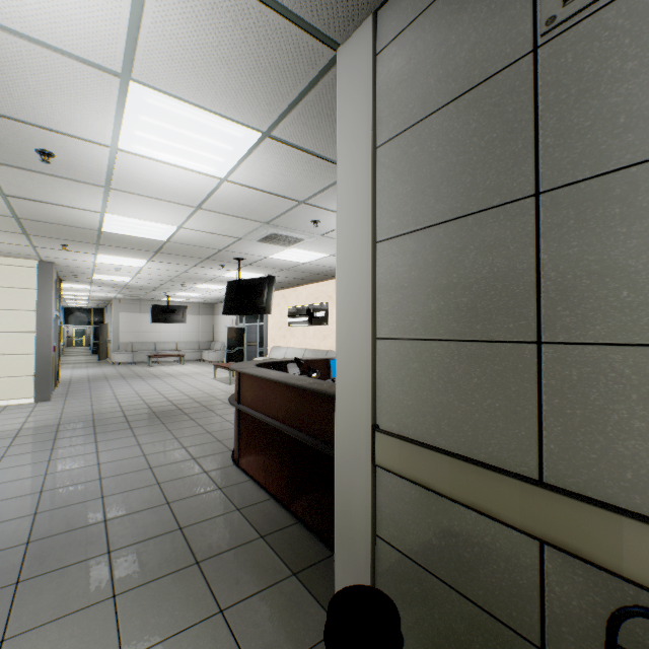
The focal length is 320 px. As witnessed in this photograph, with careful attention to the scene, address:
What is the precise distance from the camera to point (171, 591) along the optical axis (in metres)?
2.06

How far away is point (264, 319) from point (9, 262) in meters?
8.03

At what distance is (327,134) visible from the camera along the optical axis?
2688 millimetres

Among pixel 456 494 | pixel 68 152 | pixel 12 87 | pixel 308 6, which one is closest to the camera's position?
pixel 456 494

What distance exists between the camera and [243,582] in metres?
2.14

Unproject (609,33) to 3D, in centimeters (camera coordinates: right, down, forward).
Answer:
(81, -83, 93)

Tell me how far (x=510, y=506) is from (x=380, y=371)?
28.9 inches

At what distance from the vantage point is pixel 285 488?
3029mm

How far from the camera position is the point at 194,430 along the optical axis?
5.43 meters

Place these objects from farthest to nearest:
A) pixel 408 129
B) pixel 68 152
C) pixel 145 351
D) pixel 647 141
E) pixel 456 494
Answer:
pixel 145 351
pixel 68 152
pixel 408 129
pixel 456 494
pixel 647 141

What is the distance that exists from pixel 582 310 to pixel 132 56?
267 centimetres

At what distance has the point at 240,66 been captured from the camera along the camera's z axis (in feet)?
6.58

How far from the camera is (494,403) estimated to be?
1164 mm

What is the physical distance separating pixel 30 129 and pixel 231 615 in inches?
151

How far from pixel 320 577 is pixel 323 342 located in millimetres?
8291

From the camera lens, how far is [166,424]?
577cm

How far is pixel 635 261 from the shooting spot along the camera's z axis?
2.86 feet

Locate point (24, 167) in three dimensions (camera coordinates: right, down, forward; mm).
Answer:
(-3019, -1579, 3270)

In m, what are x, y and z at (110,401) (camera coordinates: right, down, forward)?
(-5.08, 1.81, 7.68)

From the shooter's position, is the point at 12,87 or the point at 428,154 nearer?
the point at 428,154

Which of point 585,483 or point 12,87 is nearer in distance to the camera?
point 585,483

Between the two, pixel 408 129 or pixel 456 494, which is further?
pixel 408 129

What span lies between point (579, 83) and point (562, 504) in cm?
126
